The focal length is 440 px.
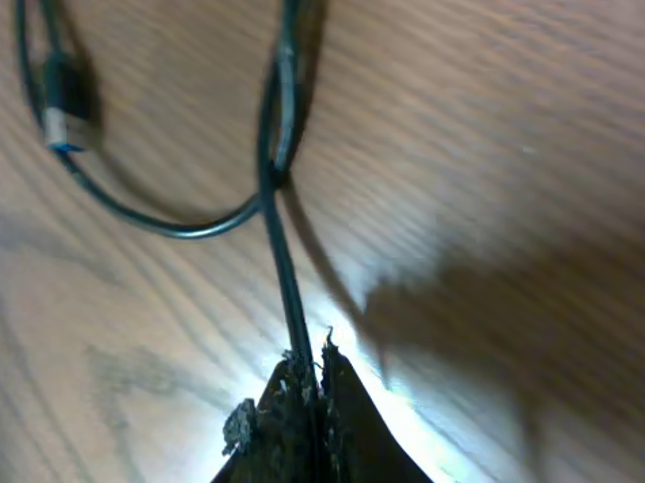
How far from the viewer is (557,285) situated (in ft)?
0.33

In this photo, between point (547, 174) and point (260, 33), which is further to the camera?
point (260, 33)

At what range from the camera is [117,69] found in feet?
0.48

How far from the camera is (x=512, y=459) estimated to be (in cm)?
10.5

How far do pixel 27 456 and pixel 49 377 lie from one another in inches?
1.50

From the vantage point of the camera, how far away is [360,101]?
0.376 feet

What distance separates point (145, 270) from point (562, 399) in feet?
0.41

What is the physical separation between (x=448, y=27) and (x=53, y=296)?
0.16 m

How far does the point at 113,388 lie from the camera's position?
15.2cm

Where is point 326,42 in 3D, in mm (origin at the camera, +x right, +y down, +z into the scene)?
(1, -53, 117)

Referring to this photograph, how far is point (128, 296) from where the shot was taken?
0.484ft

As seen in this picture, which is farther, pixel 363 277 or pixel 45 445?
pixel 45 445

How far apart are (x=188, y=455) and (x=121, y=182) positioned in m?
0.09

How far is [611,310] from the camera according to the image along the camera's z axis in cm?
9.7

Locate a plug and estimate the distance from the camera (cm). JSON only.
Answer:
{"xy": [68, 117], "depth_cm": 14.4}

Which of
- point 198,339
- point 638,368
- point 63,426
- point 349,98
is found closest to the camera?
point 638,368

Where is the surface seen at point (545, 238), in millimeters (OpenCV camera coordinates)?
(50, -1, 101)

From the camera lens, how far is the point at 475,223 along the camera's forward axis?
4.17 inches
